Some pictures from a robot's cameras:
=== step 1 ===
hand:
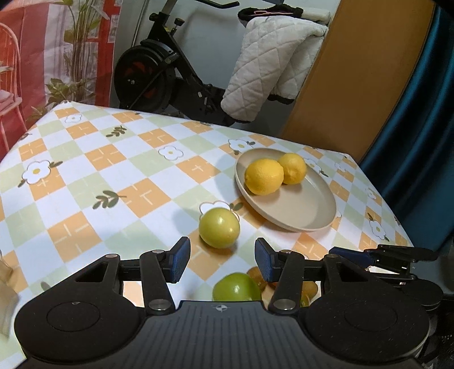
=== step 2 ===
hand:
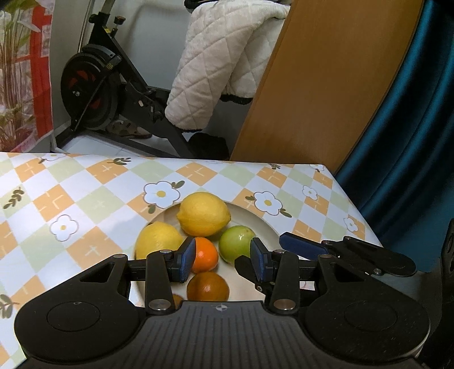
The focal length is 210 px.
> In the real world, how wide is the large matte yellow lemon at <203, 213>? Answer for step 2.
6.0 centimetres.
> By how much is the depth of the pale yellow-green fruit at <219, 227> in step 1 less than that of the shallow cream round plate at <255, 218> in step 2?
7.1 centimetres.
